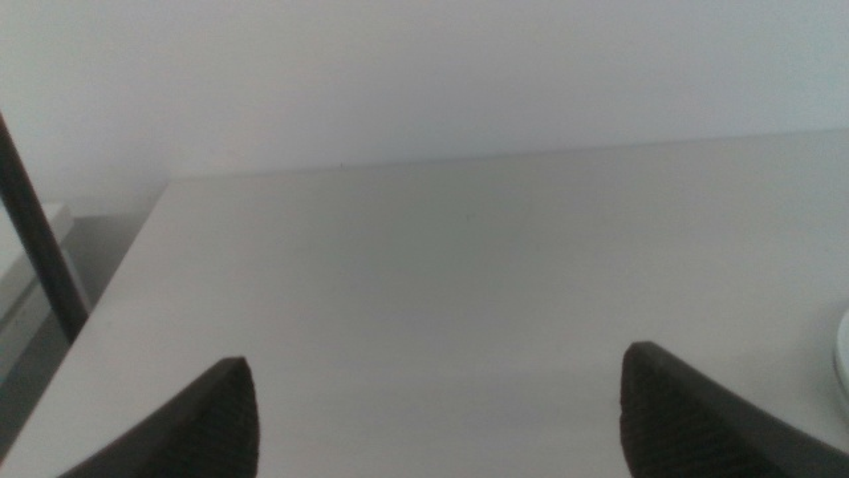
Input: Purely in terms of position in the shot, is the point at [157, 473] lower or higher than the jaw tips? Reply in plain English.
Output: In the shot, the point at [157, 473] appears lower than the jaw tips.
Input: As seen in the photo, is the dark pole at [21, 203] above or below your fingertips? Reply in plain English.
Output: In the photo, the dark pole at [21, 203] is above the fingertips.
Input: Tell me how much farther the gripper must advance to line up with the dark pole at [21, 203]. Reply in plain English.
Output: That'd be 26.4 cm.
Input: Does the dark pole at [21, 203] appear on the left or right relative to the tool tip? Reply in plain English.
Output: It's left for the dark pole at [21, 203].
